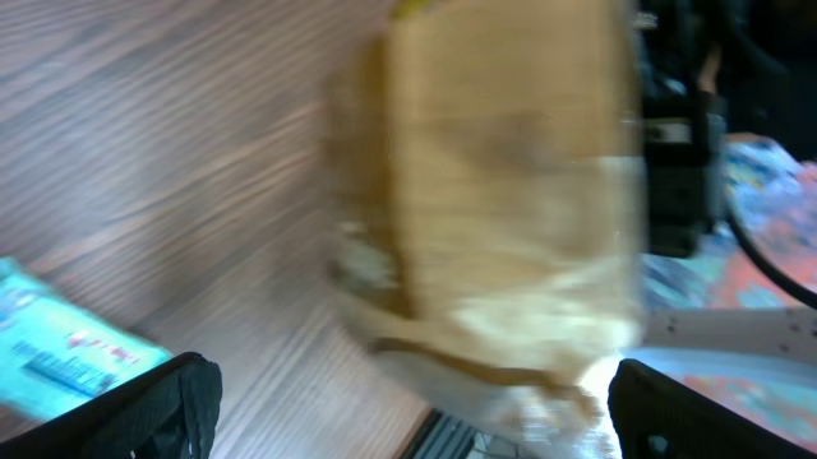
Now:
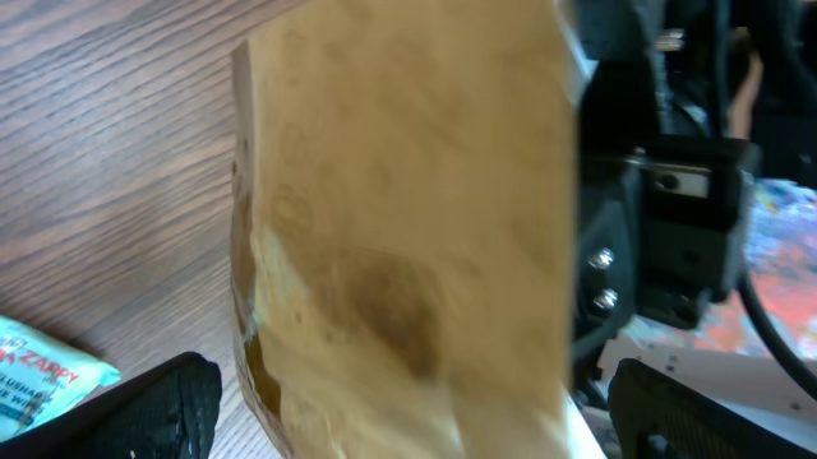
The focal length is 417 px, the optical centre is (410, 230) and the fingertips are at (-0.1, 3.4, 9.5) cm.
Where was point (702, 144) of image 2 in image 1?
[679, 101]
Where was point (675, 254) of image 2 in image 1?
[670, 196]
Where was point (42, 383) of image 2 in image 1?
[110, 365]
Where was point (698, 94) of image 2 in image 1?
[674, 69]
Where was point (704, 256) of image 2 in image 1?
[690, 190]
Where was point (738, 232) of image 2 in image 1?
[713, 167]
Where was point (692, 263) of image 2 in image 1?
[683, 199]
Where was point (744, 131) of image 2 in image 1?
[711, 91]
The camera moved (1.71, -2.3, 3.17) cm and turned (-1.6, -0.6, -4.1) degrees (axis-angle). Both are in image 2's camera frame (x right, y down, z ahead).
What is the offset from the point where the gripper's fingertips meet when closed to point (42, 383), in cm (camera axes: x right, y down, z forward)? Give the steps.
Same point in image 1: (110, 365)
Lens distortion: small
With the camera's turn undone = (110, 365) rotated by (1.6, 0.6, 4.1) degrees = (111, 330)
Parallax in x = 111 - 42 = 69 px
Pixels from centre = 111 - 410 = -299 px
Depth = (focal length · move right - pixels from centre · move ahead) / parallax = (417 · 1.71 - (-299) · 3.17) / 69 = (713.07 - (-947.83)) / 69 = 1660.9 / 69 = 24.1 cm
Right of the camera ≈ -21.6 cm
Down from the camera ≈ 9.0 cm
Offset = (right, down, depth) - fingertips = (-21.6, 9.0, 24.1) - (-0.1, 3.4, 9.5) = (-21.5, 5.6, 14.6) cm
Between the fingers? no
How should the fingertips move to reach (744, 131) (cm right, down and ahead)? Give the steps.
Same point in image 1: (711, 91)
Lens distortion: small
With the camera's turn undone = (711, 91) rotated by (1.6, 0.6, 4.1) degrees = (730, 99)
Parallax in y = 99 - 131 = -32 px
Pixels from centre = 99 - 230 = -131 px
Depth = (focal length · move down - pixels from centre · move ahead) / parallax = (417 · (-2.3) - (-131) · 3.17) / (-32) = (-959.1 - (-415.27)) / (-32) = -543.83 / (-32) = 17.0 cm
Right of the camera ≈ 13.9 cm
Down from the camera ≈ -4.1 cm
Offset = (right, down, depth) - fingertips = (13.9, -4.1, 17.0) - (-0.1, 3.4, 9.5) = (14.0, -7.5, 7.5) cm
Between the fingers? no
